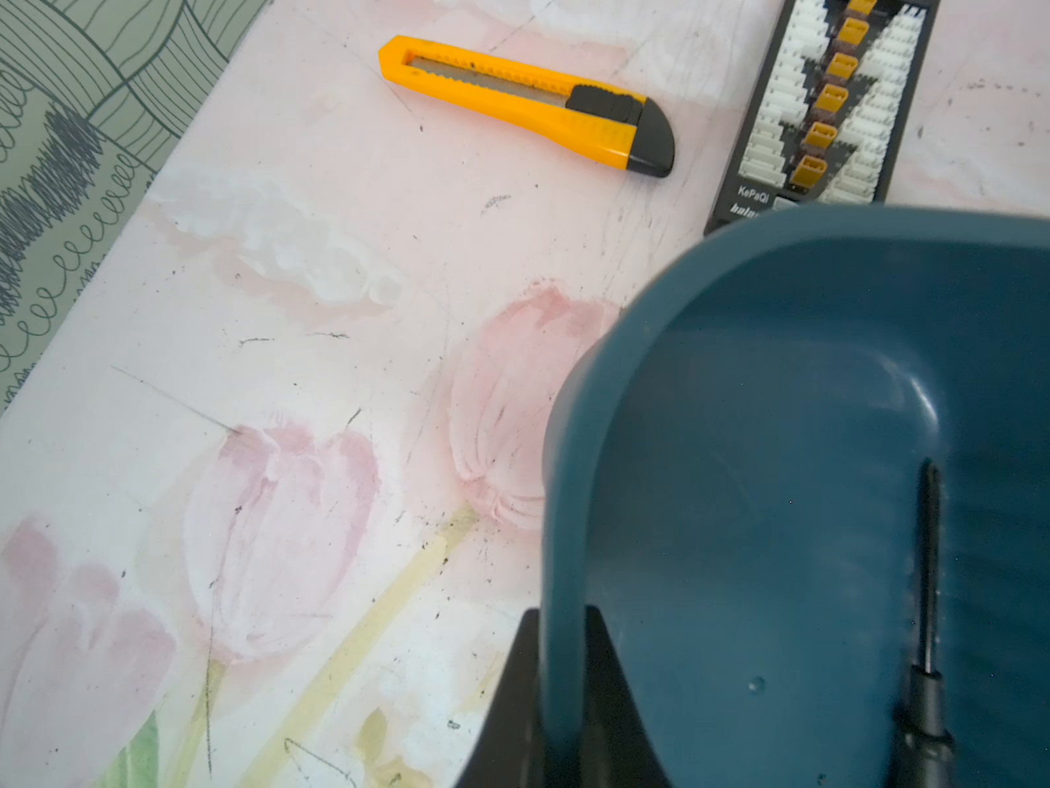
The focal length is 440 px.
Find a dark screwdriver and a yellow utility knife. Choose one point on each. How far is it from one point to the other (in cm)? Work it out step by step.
Dark screwdriver: pixel (925, 743), depth ≈ 14.9 cm
Yellow utility knife: pixel (610, 124), depth ≈ 20.7 cm
Difference in the image plane ≈ 24.9 cm
Depth difference = 20.7 - 14.9 = 5.8 cm
Straight-line distance = sqrt(difference in the image plane^2 + depth difference^2) = sqrt(24.9^2 + 5.8^2) = 25.6 cm
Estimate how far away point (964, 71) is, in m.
0.22
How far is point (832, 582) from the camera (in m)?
0.15
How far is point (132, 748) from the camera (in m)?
0.19
